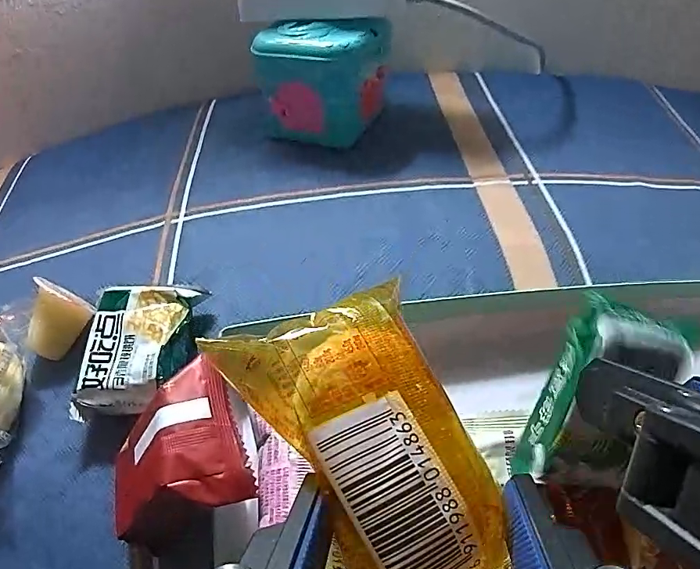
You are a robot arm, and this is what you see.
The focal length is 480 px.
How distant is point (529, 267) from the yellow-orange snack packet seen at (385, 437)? 7.4 inches
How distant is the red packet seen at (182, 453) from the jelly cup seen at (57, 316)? 5.4 inches
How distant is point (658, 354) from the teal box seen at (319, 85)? 10.1 inches
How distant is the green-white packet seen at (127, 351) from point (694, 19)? 22.4 inches
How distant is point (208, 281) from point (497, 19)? 13.0 inches
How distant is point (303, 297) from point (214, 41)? 10.2 inches
